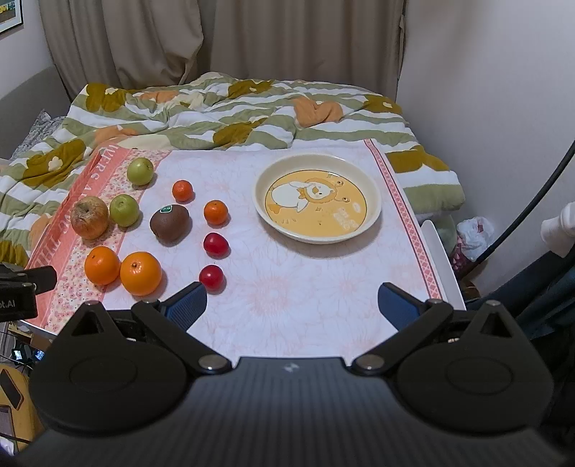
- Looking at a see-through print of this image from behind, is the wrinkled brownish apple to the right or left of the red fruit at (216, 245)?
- right
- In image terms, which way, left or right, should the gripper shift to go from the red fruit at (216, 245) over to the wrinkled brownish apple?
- left
